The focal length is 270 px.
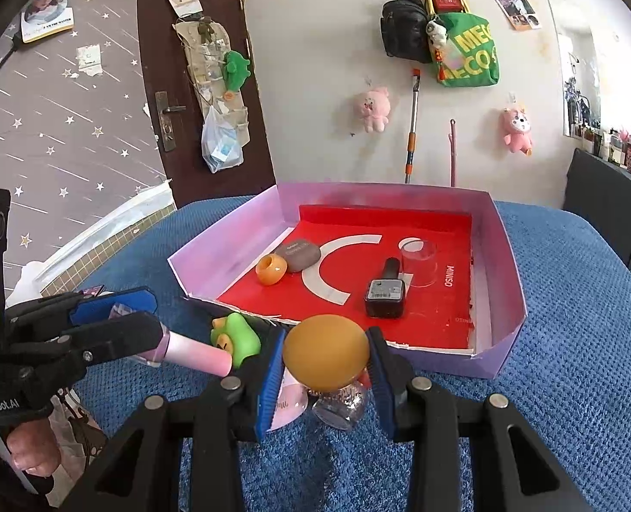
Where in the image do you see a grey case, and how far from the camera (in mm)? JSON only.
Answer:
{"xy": [300, 252], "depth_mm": 317}

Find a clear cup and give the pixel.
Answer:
[419, 260]

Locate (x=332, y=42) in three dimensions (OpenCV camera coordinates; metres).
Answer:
(0.078, -1.141, 1.066)

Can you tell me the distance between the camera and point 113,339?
0.085m

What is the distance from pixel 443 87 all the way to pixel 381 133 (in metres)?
0.429

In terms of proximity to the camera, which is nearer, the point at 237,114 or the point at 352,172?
the point at 237,114

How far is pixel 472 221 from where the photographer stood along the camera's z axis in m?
0.297

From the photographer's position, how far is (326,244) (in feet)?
1.174

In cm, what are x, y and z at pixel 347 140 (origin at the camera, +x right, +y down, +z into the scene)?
(17.5, -64.2, 136.9)

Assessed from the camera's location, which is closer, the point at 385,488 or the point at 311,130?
the point at 385,488

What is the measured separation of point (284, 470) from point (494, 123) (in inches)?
59.45

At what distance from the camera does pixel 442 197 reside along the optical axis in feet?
1.008

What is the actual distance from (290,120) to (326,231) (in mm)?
1290

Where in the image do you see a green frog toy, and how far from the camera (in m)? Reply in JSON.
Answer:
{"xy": [233, 336], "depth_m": 0.194}

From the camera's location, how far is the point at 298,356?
0.351 ft

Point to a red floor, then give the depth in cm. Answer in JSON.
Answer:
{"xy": [439, 312], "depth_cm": 21.7}

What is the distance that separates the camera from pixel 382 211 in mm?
351

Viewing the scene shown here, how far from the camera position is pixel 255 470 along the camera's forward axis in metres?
0.128

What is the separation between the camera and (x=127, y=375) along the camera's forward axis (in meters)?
0.206

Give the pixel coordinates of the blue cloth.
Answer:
(583, 377)

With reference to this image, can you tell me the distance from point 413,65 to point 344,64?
362mm

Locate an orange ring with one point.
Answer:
(271, 269)

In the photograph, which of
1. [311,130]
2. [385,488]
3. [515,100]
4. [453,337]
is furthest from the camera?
[311,130]
